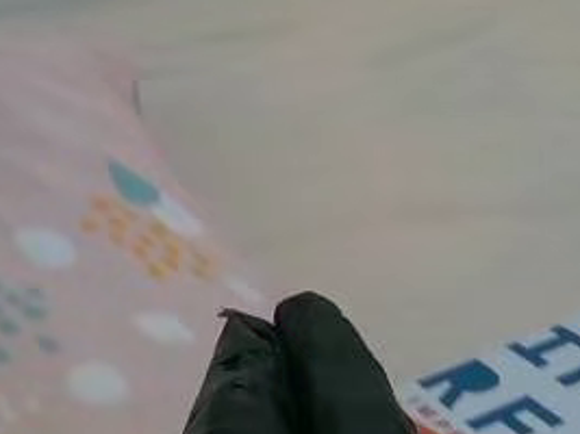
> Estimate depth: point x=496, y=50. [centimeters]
87.8 cm
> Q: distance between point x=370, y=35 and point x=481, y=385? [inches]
20.0 in
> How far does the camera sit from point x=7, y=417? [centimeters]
24.2 cm
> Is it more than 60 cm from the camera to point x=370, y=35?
yep
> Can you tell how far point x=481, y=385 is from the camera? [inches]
17.9 in
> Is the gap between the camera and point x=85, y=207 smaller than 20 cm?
nope
